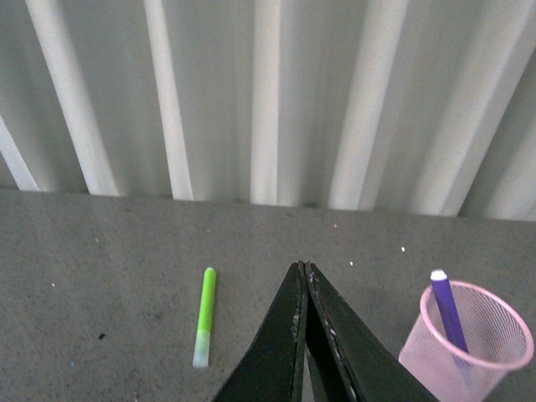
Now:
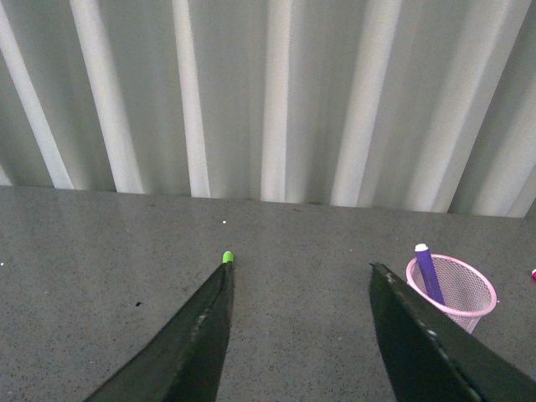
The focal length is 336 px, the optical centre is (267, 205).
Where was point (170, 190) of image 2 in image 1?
[149, 191]
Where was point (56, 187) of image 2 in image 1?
[19, 188]
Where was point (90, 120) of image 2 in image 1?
[54, 112]
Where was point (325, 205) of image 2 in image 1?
[322, 208]
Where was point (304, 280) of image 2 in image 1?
hidden
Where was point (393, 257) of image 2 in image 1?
[399, 272]
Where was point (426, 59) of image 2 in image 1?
[441, 42]
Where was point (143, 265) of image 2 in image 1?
[111, 285]
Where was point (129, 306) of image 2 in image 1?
[90, 340]
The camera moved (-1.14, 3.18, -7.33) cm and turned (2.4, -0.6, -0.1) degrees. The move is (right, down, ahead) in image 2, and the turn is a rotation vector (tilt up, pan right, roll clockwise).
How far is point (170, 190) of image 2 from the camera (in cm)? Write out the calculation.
In image 1: (149, 191)
Lens distortion: small
With the camera's turn undone = (149, 191) rotated by (-2.4, 0.6, 0.1) degrees = (153, 205)
Parallax in x = 153 - 170 = -17 px
Pixels from centre = 153 - 267 = -114 px
Depth = (focal length × move right - pixels from centre × move ahead) / parallax = (336 × (-1.14) - (-114) × (-7.33)) / (-17) = (-383.04 - 835.62) / (-17) = -1218.66 / (-17) = 71.7 cm
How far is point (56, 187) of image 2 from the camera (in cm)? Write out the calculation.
In image 1: (19, 188)
Lens distortion: small
With the camera's turn undone = (19, 188) rotated by (-2.4, 0.6, 0.1) degrees = (25, 202)
Parallax in x = 25 - 56 = -31 px
Pixels from centre = 25 - 267 = -242 px
Depth = (focal length × move right - pixels from centre × move ahead) / parallax = (336 × (-1.14) - (-242) × (-7.33)) / (-31) = (-383.04 - 1773.86) / (-31) = -2156.9 / (-31) = 69.6 cm
